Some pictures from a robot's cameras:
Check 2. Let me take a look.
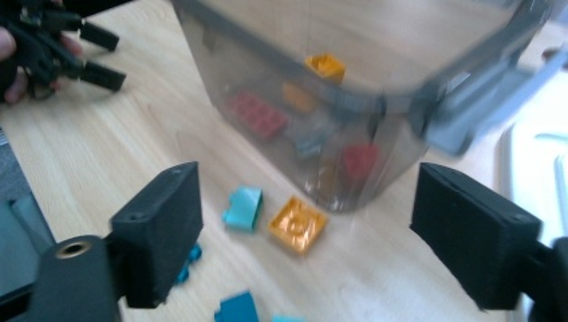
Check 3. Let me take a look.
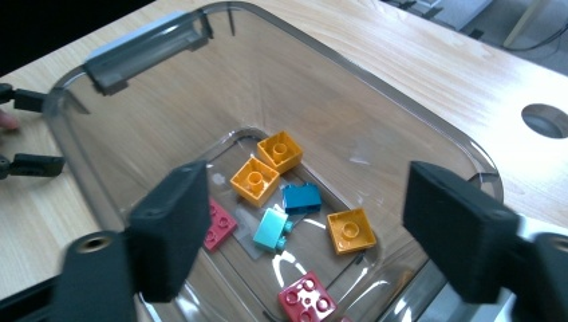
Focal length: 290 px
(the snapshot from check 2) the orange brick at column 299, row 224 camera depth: 21.0 cm
